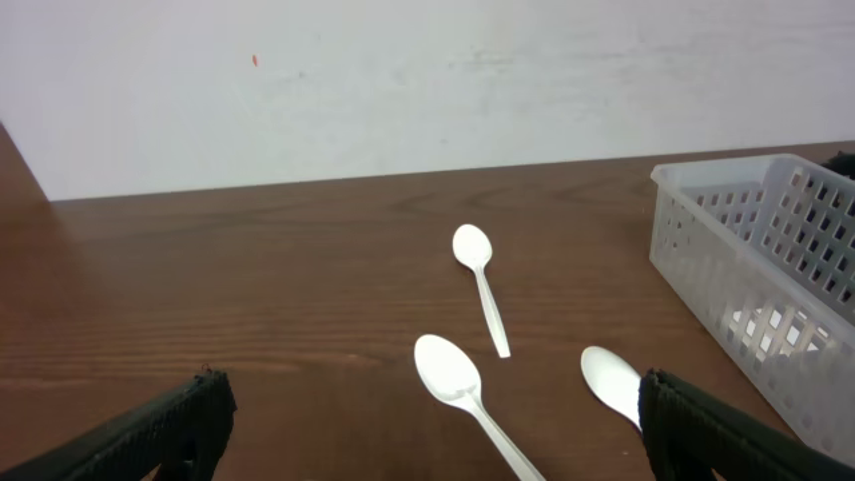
Estimate how far the basket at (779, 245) sits to the left or right of the gripper tips. (Unit: m)
0.31 metres right.
How far ahead of the fingertips is the basket, measured along the gripper's pointing direction? (Unit: m)
0.27 metres forward.
Distance the end effector must still advance to draw even with the white plastic spoon at (612, 380)? (Unit: m)
0.15 metres or so.
Tell me which way, left or right, the TCP should go for the white plastic spoon at (612, 380).
Going by the photo, right.
